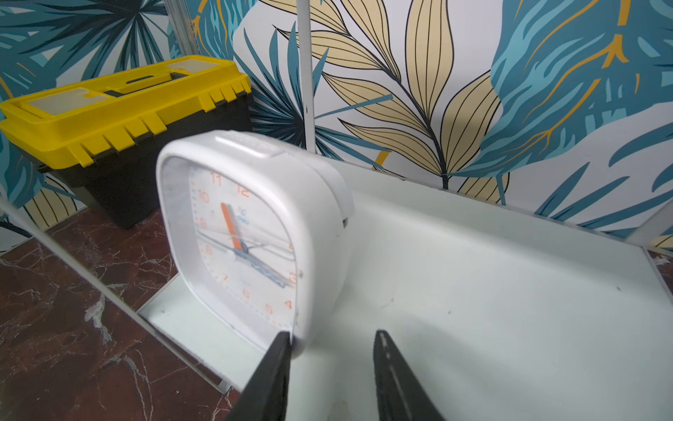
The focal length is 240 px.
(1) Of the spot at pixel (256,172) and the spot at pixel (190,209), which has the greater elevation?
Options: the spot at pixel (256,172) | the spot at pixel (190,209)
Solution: the spot at pixel (256,172)
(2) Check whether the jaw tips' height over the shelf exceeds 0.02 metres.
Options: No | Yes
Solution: Yes
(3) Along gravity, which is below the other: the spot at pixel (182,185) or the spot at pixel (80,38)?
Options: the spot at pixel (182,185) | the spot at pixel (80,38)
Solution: the spot at pixel (80,38)
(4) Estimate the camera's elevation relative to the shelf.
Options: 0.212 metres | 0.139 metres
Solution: 0.139 metres
